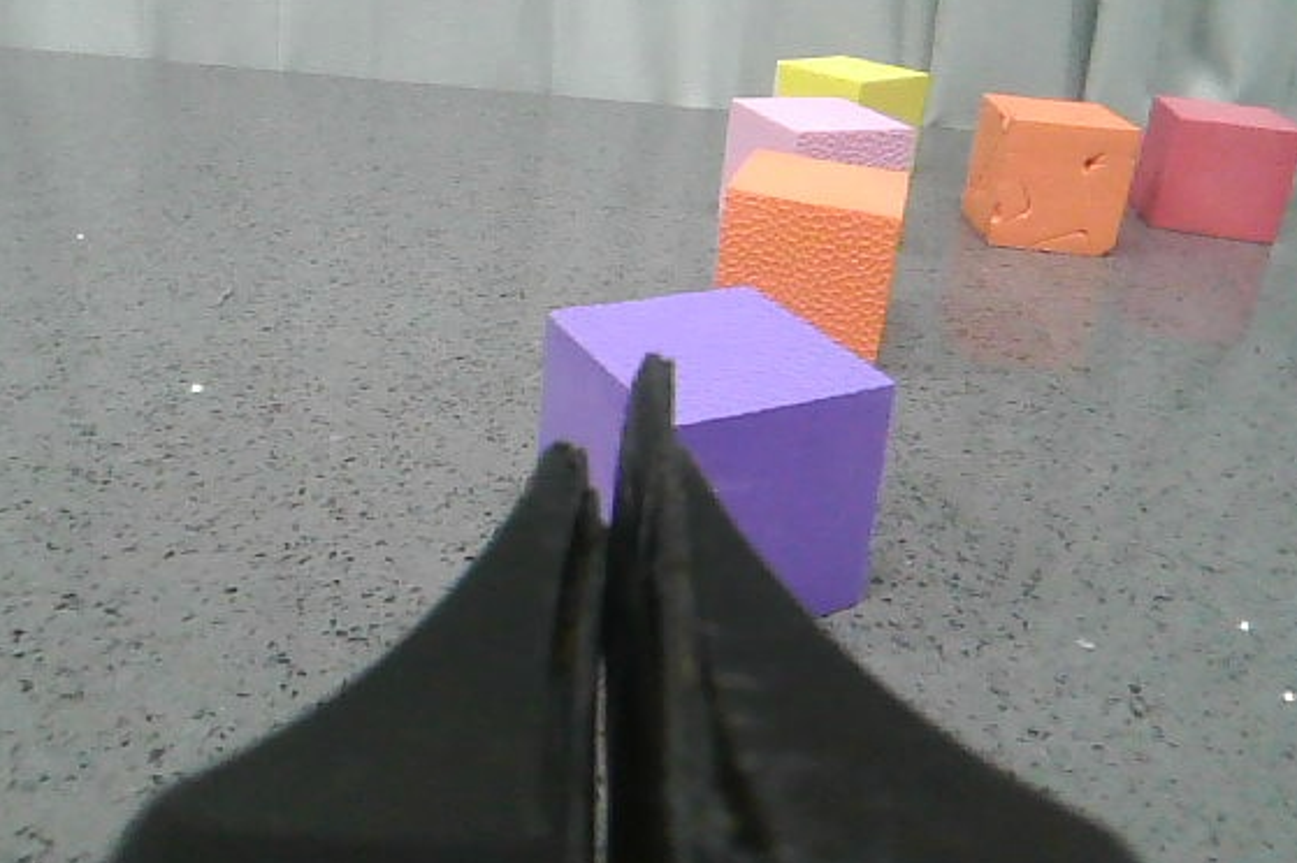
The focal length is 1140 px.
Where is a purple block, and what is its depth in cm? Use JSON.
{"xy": [725, 437], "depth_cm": 23.4}
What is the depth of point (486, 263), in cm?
46.7
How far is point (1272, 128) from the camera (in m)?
0.565
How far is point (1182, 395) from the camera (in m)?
0.401
